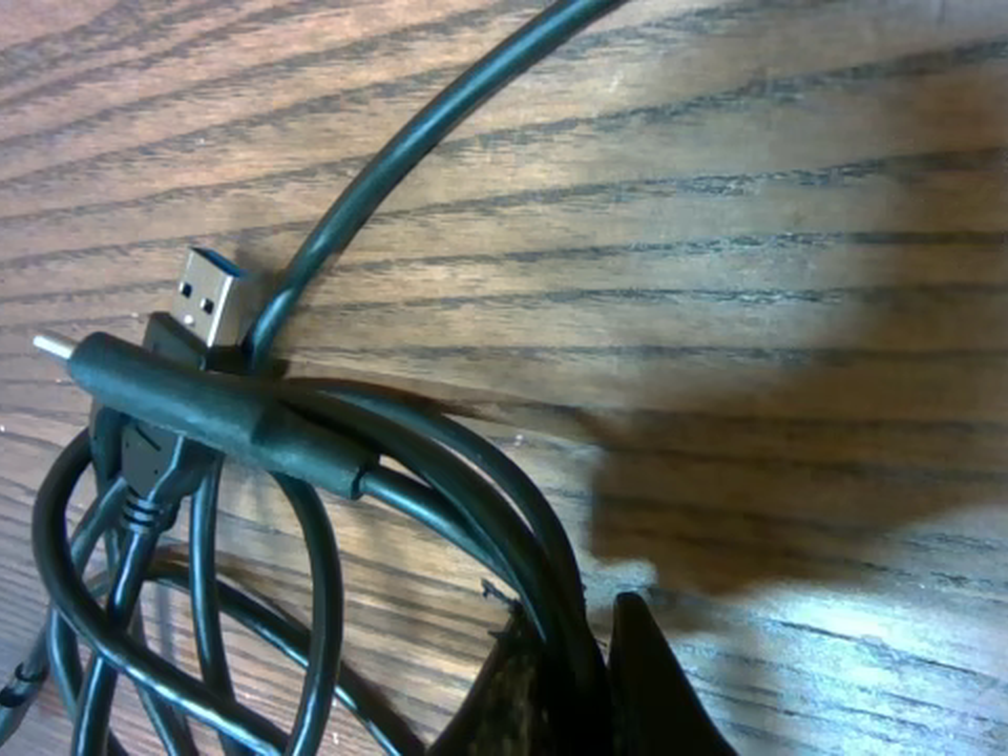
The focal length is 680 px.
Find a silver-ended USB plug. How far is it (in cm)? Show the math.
Location: (211, 307)
Endpoints: (199, 338), (228, 259)
Apparent size = √((228 - 199)² + (338 - 259)²) = 84 px
Real size ≈ 1.4 cm
Distance = focal length · real size / apparent size = 680 · 1.4 / 84 = 11.3 cm
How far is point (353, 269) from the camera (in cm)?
10.7
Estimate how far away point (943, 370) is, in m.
0.08
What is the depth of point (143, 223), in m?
0.12
